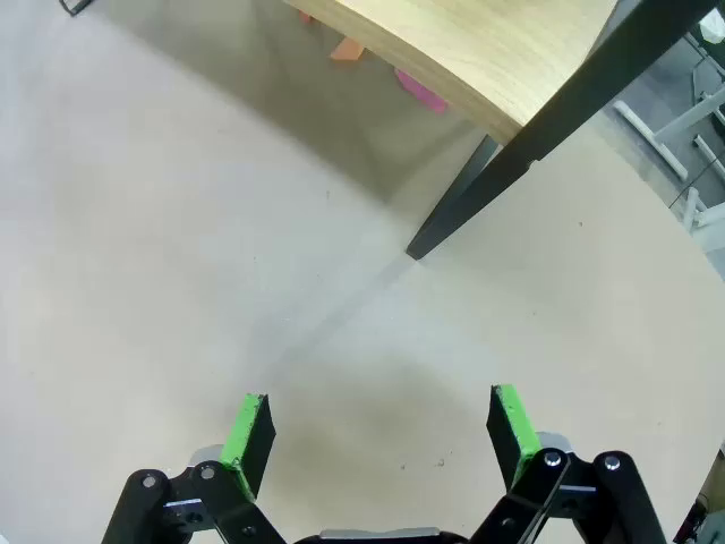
Q: If you measured straight from the orange scrap at x=348, y=51 to the spot at pixel x=100, y=305 with a ruler, what would you get?
A: 265 millimeters
Q: How far does the orange scrap at x=348, y=51 lie from the point of view of this shot?
A: 289 millimeters
Q: What's the camera depth reading for the spot at pixel x=250, y=342?
A: 247 millimeters
